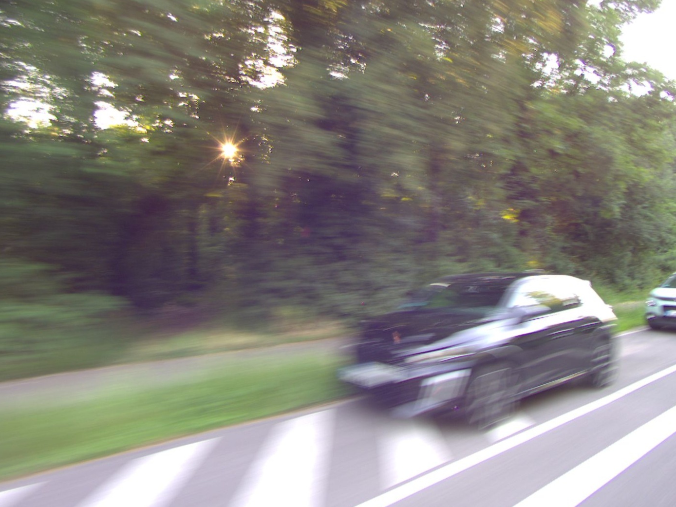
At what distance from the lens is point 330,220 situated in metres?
11.8

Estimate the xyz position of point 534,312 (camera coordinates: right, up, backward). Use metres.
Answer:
(2.06, -0.60, -5.11)

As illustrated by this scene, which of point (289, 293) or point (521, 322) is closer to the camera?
point (521, 322)

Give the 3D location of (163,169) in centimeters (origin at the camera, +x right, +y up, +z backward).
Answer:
(-589, 271, -1622)

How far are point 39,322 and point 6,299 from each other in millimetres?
760

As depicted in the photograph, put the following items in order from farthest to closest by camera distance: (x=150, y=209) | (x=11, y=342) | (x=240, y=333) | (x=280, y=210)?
(x=150, y=209), (x=280, y=210), (x=240, y=333), (x=11, y=342)

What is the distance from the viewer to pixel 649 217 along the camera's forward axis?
82.2 ft

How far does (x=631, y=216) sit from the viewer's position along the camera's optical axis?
1047 inches

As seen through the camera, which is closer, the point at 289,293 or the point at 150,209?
the point at 289,293

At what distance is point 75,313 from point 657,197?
96.9ft

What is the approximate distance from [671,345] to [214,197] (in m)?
15.7

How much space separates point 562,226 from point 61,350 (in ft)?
90.5

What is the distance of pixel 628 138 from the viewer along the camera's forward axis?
1797 cm

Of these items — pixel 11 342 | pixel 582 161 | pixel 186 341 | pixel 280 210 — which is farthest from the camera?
pixel 582 161

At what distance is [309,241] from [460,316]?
7.49 metres

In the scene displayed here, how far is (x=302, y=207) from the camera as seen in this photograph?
11.9 metres

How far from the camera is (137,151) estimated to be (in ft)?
62.0

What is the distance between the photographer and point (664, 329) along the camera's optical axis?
11.7 m

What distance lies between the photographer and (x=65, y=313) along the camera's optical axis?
842 centimetres

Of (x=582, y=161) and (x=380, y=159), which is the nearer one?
(x=380, y=159)

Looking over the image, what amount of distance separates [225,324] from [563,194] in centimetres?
1949

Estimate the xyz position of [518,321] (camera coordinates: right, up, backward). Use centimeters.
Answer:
(187, -68, -503)

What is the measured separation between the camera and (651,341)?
995 centimetres
